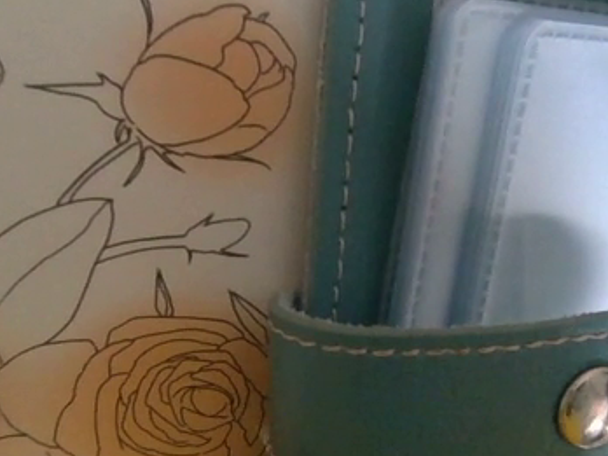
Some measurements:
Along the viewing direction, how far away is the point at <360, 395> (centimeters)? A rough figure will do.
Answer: The camera is 7 cm from the point at <360, 395>.
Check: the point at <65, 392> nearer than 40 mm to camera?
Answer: Nope
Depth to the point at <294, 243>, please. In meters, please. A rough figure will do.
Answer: Somewhere near 0.08 m.
